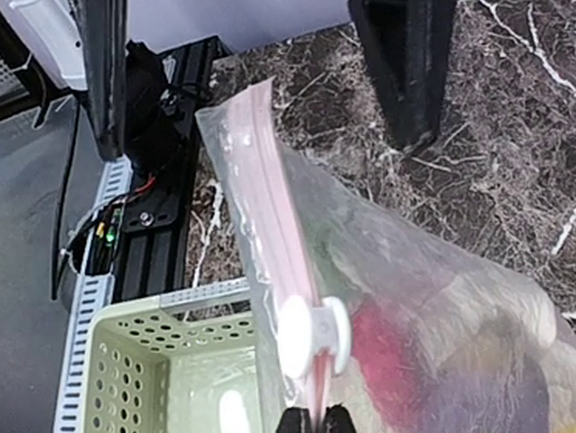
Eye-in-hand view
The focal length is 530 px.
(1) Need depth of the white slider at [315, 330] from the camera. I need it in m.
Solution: 0.095 metres.
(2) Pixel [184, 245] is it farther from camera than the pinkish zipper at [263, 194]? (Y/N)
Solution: Y.
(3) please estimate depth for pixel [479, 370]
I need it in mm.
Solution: 199 millimetres.
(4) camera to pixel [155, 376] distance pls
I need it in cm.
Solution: 42.7 centimetres.
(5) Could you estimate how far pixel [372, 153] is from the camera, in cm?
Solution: 49.5 centimetres.
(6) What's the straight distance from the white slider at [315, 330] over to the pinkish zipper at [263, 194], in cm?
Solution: 3.5 centimetres.
